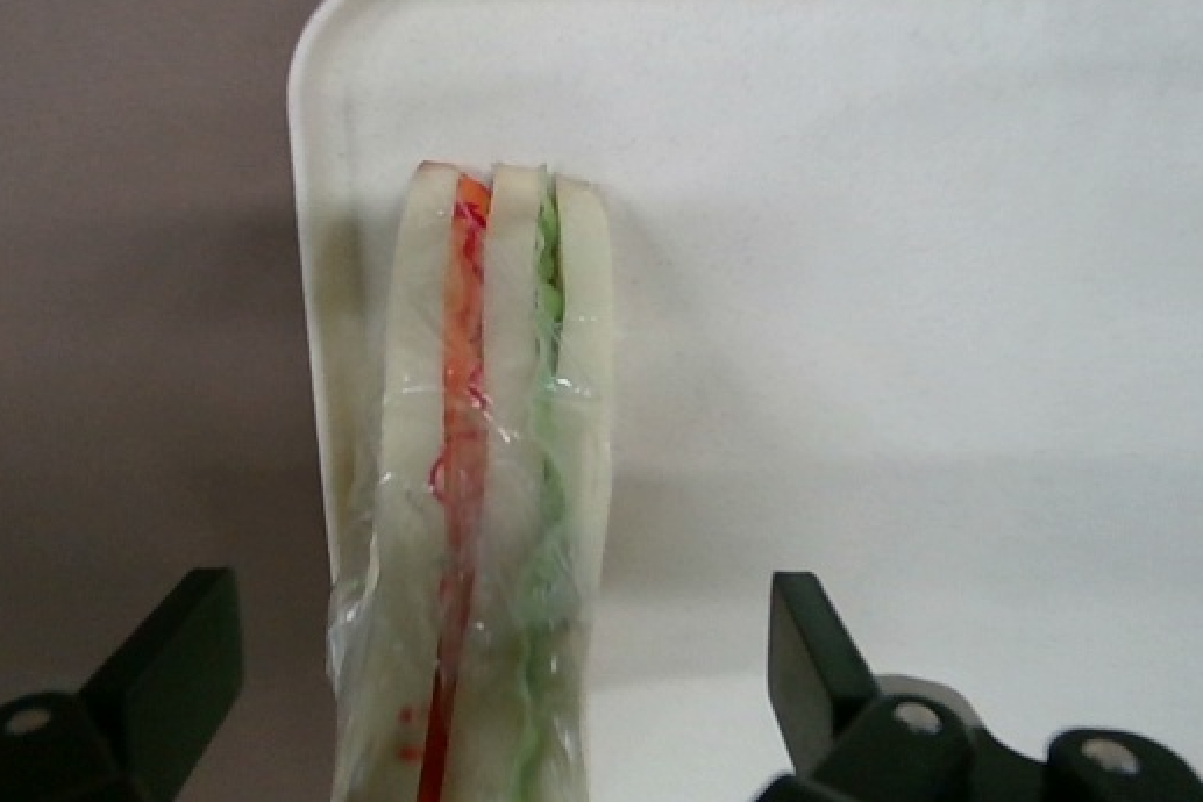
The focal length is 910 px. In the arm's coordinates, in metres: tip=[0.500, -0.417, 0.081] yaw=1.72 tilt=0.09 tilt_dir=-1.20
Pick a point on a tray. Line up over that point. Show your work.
Tray: pixel (962, 208)
Going straight down, the gripper lands at: (518, 563)
Gap right in the image ≈ 0.101 m
Gap up in the image ≈ 0.062 m
Image right, in the arm's axes = (cos(yaw), sin(yaw)) = (cos(1.72), sin(1.72)) = (-0.149, 0.989)
Image up, in the arm's axes = (-sin(yaw), cos(yaw)) = (-0.989, -0.149)
Move = gap right · image right + gap up · image up = 0.101 · (-0.149, 0.989) + 0.062 · (-0.989, -0.149) = (-0.076, 0.091) m
New position = tip + move = (0.500, -0.417) + (-0.076, 0.091) = (0.424, -0.326) m
Length of the move = √((-0.076)² + 0.091²) = 0.119 m
Lined up already (within 0.02 m)? 0.119 ≥ 0.02, so no
